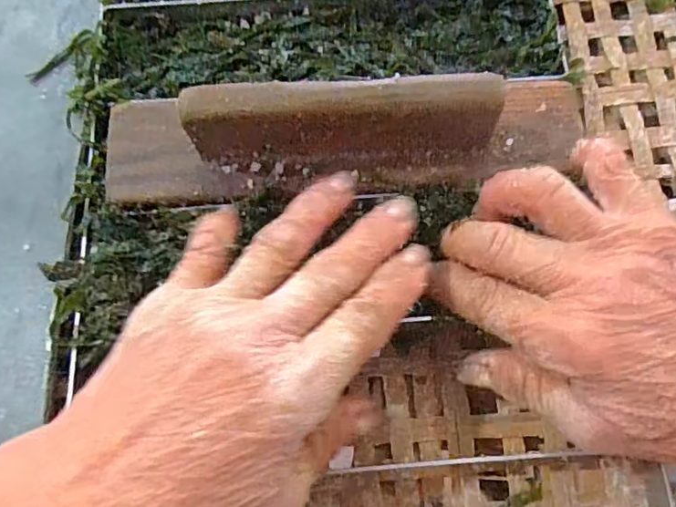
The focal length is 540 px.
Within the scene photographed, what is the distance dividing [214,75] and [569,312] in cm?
21.6

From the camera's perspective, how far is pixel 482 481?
0.235 m

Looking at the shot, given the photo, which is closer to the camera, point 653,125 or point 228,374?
point 228,374

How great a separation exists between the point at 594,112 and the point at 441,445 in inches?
7.51

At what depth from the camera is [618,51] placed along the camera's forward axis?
294 mm

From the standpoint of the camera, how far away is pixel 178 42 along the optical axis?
0.983 feet

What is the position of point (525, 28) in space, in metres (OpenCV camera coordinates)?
(0.100, -0.120, 0.283)

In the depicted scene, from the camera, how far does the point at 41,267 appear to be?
250 mm

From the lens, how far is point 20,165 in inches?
10.73

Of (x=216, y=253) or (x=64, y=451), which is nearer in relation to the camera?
(x=64, y=451)

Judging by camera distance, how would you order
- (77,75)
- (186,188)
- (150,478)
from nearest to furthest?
(150,478) → (186,188) → (77,75)

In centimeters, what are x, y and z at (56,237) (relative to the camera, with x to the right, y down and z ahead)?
(-12.9, -0.7, 25.8)

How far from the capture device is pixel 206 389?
164 millimetres

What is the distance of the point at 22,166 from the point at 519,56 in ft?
0.836

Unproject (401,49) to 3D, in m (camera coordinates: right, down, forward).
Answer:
(0.035, -0.111, 0.294)

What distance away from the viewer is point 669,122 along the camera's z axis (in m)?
0.277

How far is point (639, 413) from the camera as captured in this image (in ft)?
0.588

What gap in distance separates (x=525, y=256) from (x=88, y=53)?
242mm

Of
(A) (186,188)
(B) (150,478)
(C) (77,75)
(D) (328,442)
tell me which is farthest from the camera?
(C) (77,75)

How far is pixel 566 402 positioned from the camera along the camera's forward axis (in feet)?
0.652

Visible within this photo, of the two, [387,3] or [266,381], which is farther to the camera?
[387,3]

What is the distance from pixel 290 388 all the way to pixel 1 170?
0.651 ft

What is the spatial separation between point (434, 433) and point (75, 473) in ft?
0.481
